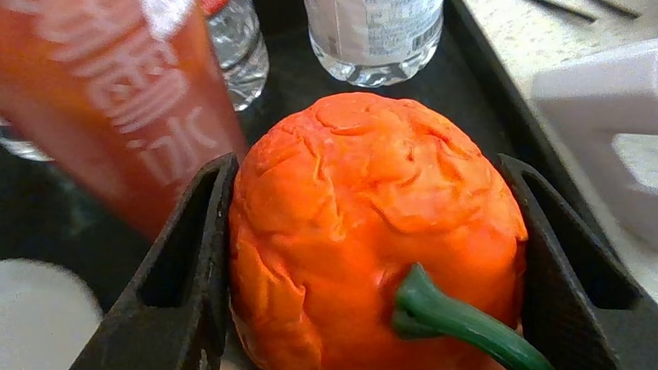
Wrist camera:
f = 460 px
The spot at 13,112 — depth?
roughly 123 mm
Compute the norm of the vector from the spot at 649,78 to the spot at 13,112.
roughly 205 mm
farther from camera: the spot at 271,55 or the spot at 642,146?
the spot at 271,55
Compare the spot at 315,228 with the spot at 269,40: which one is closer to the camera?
the spot at 315,228
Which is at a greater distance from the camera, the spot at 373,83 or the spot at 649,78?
the spot at 373,83
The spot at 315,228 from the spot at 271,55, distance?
roughly 212 mm
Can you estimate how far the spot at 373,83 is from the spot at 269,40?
roughly 79 mm
